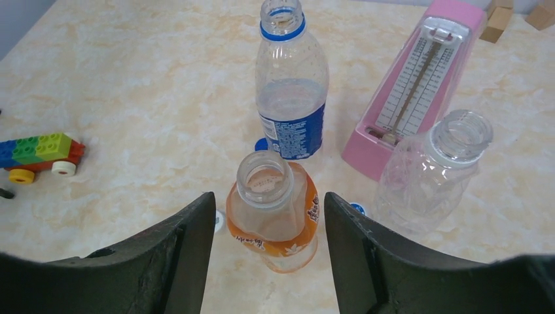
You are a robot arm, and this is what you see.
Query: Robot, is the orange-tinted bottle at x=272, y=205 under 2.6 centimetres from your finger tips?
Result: yes
